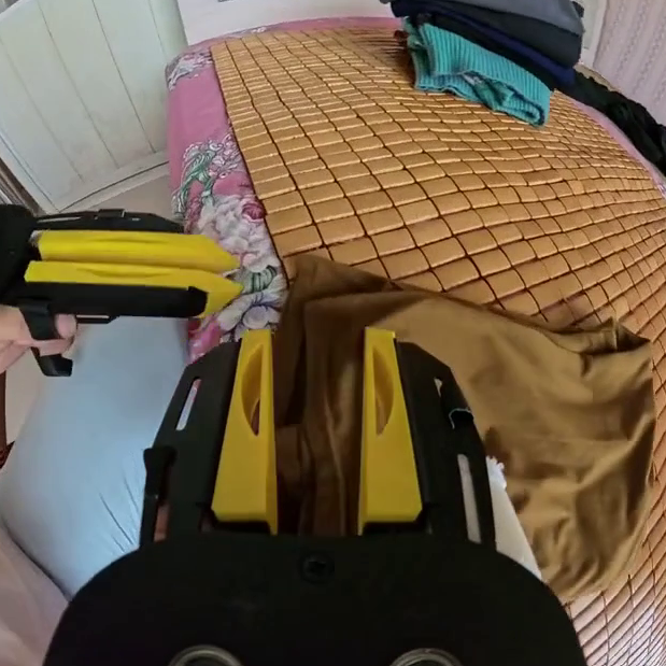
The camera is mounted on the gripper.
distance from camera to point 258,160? 25.9 centimeters
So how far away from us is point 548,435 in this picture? 15.9 centimeters
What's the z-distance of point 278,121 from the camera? 29.1 centimeters
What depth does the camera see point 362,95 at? 32.5 centimeters
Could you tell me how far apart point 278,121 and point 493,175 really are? 24.3 centimeters
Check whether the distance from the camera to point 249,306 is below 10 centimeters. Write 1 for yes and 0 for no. 0
